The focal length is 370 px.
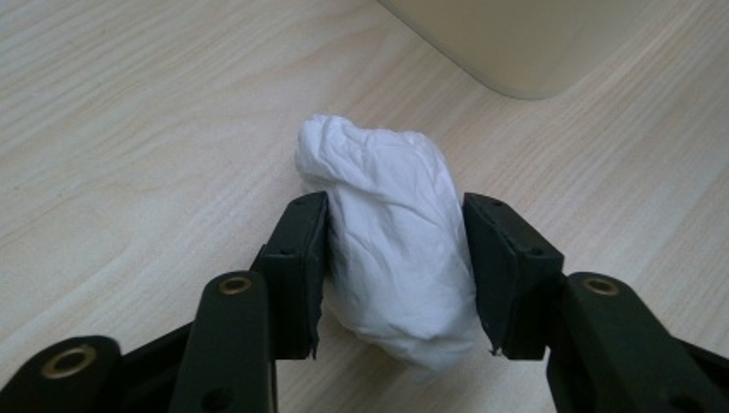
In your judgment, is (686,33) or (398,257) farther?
(686,33)

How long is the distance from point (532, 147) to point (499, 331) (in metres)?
0.084

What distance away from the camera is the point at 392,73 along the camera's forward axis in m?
0.148

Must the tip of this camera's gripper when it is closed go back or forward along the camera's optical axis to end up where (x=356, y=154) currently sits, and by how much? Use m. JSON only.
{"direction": "back", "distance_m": 0.021}

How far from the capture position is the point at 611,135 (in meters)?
0.140

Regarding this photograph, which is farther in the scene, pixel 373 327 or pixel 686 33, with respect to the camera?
pixel 686 33

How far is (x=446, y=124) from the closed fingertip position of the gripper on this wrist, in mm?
51

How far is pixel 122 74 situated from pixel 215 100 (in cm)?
4.0

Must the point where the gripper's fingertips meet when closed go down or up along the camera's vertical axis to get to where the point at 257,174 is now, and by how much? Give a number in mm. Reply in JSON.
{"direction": "up", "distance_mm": 19}

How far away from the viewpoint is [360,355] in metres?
0.112

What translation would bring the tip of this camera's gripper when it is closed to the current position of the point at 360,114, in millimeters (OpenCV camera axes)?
(-11, -42, 28)

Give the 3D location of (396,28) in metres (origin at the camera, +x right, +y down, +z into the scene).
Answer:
(0.013, -0.075, 0.156)

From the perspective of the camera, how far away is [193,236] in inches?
4.86

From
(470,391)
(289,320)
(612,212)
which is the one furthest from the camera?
(612,212)

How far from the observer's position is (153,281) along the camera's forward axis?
118mm

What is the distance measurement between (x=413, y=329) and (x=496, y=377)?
4.8cm

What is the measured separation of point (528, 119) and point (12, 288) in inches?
7.26

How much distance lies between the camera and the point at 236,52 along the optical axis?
0.493 ft

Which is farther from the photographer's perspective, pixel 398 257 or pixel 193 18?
pixel 193 18

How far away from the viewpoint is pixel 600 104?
0.145 metres

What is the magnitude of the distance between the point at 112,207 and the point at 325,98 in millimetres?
84

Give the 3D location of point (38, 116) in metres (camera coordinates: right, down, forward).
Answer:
(-0.122, -0.034, 0.138)

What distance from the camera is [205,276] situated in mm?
119

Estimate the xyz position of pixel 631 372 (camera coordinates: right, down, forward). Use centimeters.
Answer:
(3.6, 2.3, 5.0)

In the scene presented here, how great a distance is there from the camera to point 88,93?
14.2 cm

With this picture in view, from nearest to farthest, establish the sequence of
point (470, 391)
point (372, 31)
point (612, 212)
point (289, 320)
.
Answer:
point (289, 320), point (470, 391), point (612, 212), point (372, 31)
